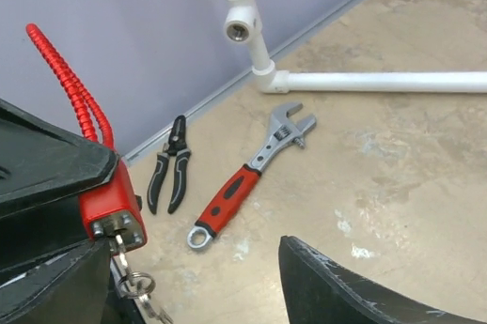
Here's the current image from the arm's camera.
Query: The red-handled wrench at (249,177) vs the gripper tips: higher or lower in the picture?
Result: higher
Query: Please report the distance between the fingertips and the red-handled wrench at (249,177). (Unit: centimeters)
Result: ~39.8 cm
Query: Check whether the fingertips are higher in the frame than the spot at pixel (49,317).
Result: yes
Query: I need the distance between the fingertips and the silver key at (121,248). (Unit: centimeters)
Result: ~2.5 cm
